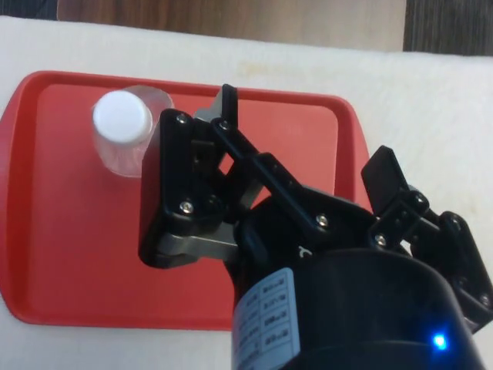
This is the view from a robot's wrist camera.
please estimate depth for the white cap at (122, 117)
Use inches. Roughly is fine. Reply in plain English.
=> Relative to the camera, the white cap at (122, 117) sits at a depth of 11 inches.
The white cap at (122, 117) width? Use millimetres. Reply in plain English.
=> The white cap at (122, 117) has a width of 34 millimetres.
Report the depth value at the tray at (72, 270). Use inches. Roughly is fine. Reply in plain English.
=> The tray at (72, 270) has a depth from the camera of 20 inches.
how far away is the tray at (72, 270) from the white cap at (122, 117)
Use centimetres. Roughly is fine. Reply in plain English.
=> distance from the white cap at (122, 117) to the tray at (72, 270) is roughly 28 centimetres
